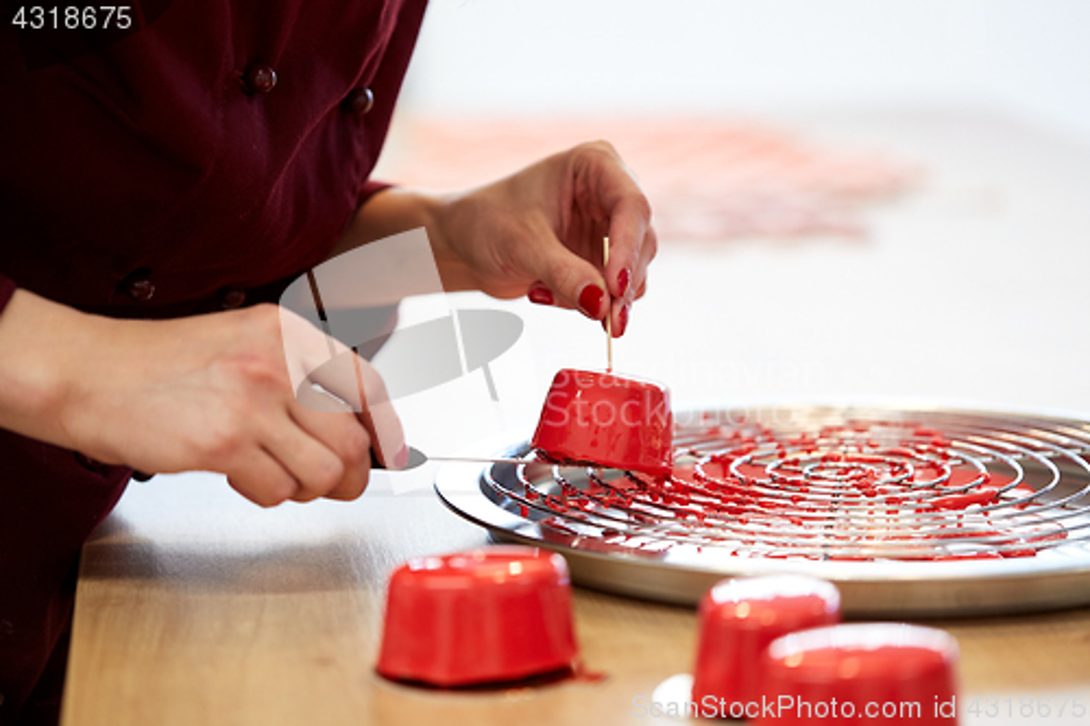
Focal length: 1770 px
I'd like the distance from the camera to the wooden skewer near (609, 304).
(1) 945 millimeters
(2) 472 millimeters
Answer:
(1) 945 millimeters
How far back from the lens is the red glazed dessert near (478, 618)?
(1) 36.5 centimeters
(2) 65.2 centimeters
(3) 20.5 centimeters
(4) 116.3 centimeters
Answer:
(2) 65.2 centimeters
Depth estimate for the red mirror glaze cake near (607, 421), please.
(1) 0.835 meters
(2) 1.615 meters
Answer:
(1) 0.835 meters
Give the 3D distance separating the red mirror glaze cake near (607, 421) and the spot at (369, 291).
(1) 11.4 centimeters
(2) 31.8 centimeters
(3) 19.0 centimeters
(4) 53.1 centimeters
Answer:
(2) 31.8 centimeters
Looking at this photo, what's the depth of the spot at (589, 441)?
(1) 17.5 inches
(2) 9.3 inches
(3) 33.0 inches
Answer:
(3) 33.0 inches
